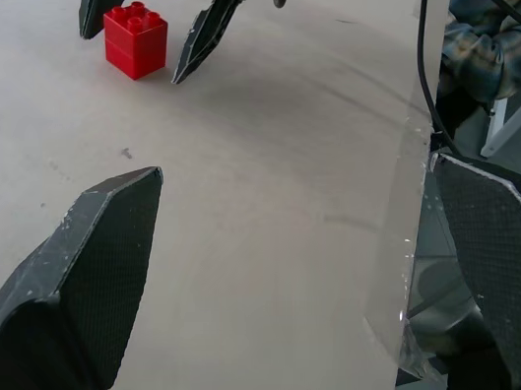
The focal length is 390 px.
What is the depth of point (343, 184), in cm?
24.9
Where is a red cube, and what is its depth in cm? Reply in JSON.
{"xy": [136, 39], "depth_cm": 25.4}
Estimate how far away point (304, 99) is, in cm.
30.2
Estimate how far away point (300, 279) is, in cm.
19.8
